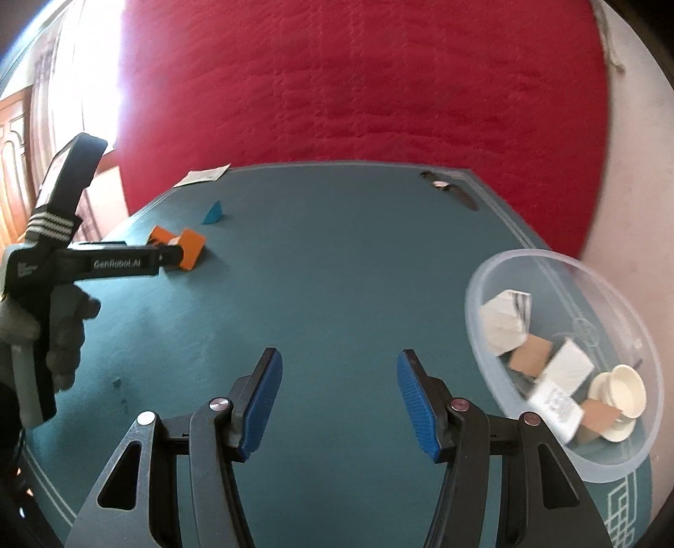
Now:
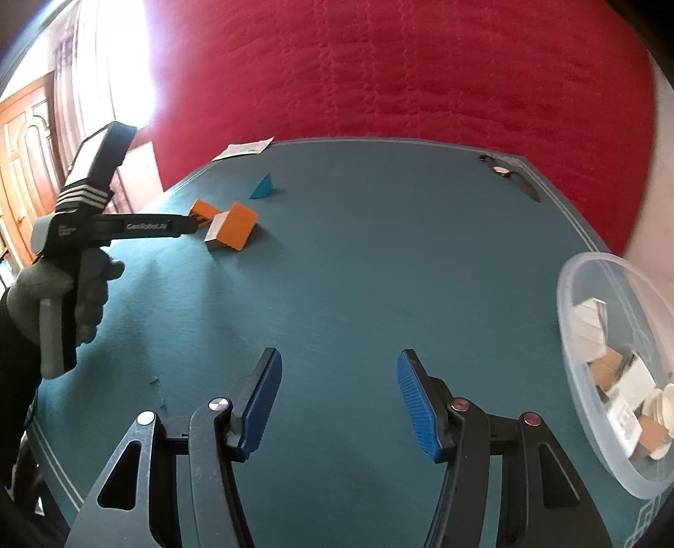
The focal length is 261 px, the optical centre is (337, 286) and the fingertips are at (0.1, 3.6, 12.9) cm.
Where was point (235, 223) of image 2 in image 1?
[186, 247]
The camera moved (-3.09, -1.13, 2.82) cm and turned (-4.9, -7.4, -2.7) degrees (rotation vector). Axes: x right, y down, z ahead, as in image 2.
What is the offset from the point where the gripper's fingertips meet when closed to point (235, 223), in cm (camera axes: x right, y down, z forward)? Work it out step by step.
Match in image 1: (186, 247)
Lens distortion: too large to triangulate
Estimated depth ~ 23.8 cm
Right of the camera ~ -10.0 cm
Down from the camera ~ -6.1 cm
Offset = (right, down, depth) - fingertips = (-10.0, -6.1, 23.8) - (0.1, 3.6, 12.9) = (-10.1, -9.7, 10.9) cm
Is that point where the fingertips would close? no
